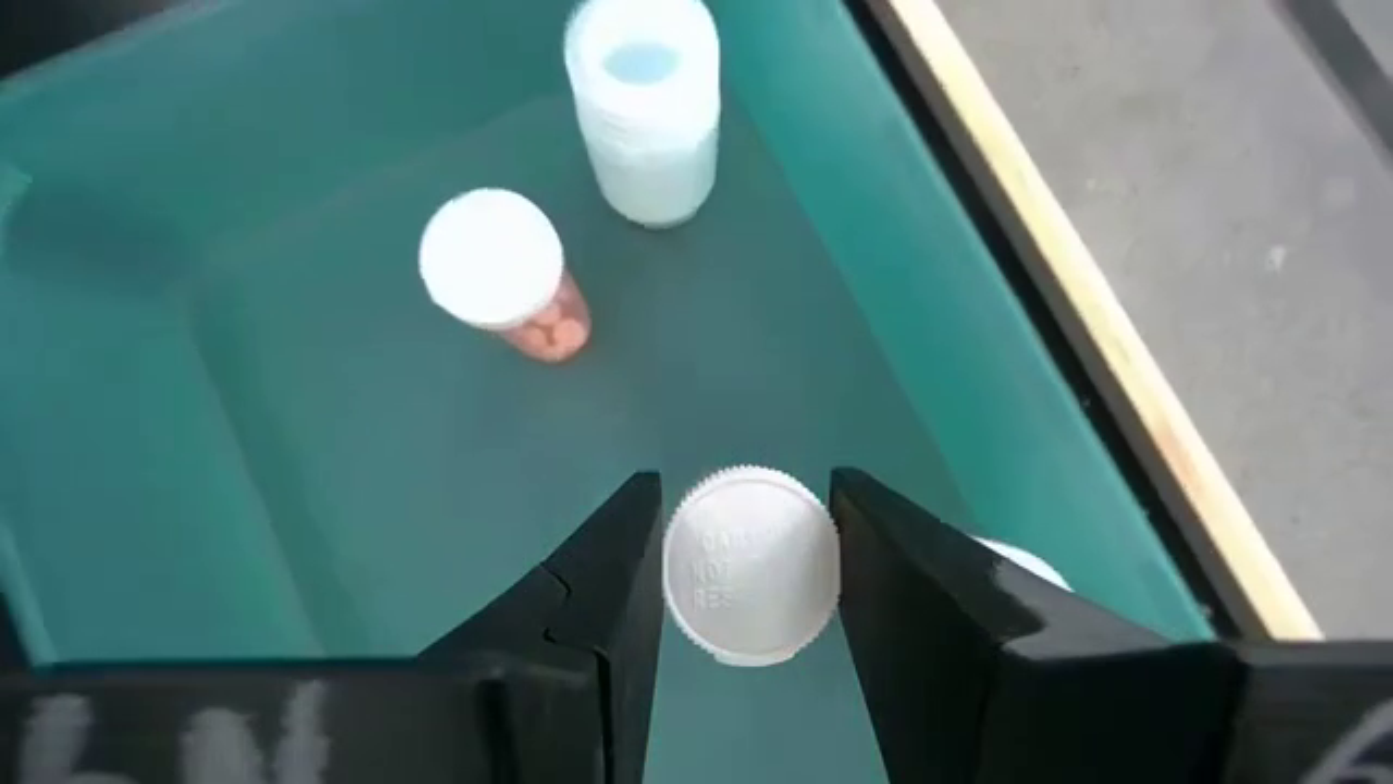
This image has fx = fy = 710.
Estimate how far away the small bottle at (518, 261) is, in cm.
13.9
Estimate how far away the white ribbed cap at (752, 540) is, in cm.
9.7
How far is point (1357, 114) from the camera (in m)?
1.061
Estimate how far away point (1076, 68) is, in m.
1.072
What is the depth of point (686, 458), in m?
0.196
